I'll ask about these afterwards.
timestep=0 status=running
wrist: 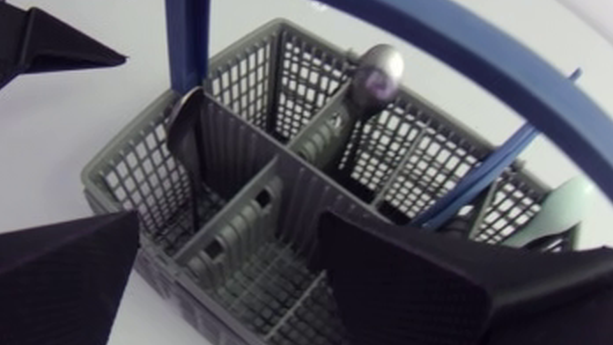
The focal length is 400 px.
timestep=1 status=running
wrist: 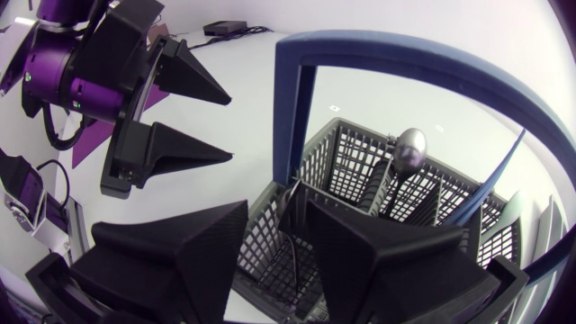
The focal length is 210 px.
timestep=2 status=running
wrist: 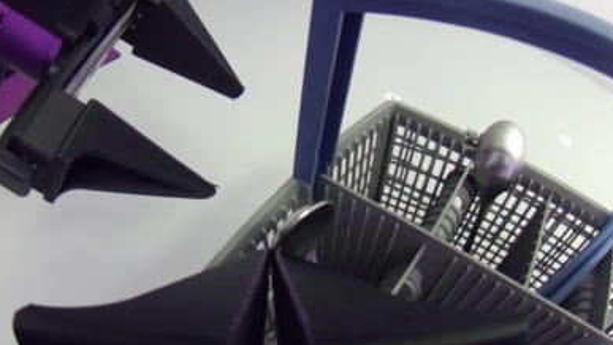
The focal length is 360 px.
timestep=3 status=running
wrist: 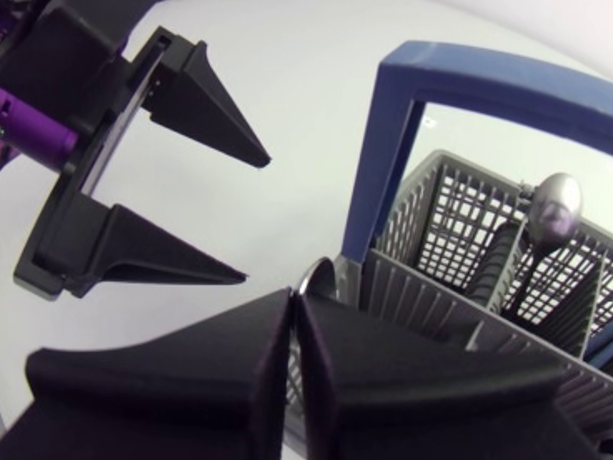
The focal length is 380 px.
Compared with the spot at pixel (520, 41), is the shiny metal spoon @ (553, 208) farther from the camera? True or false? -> false
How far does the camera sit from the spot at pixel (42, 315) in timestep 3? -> 267 millimeters
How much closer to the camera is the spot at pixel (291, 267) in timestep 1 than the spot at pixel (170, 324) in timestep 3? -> 81 millimeters
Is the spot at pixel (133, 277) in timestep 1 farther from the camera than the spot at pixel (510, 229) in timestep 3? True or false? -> false
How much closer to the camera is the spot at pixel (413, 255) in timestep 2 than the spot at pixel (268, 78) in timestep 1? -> 328 millimeters
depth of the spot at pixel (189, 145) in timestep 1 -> 130 millimeters
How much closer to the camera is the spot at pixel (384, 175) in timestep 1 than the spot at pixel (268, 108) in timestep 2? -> 257 millimeters
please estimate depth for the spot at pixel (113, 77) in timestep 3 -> 145 millimeters
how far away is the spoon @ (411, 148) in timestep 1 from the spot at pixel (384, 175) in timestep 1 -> 31 millimeters
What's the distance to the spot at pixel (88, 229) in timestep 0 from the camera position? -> 77 millimeters
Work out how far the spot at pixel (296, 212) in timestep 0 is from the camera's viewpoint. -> 233 millimeters
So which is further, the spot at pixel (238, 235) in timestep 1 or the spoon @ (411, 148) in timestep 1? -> the spoon @ (411, 148) in timestep 1
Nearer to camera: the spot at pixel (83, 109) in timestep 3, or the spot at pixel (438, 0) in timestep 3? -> the spot at pixel (83, 109) in timestep 3
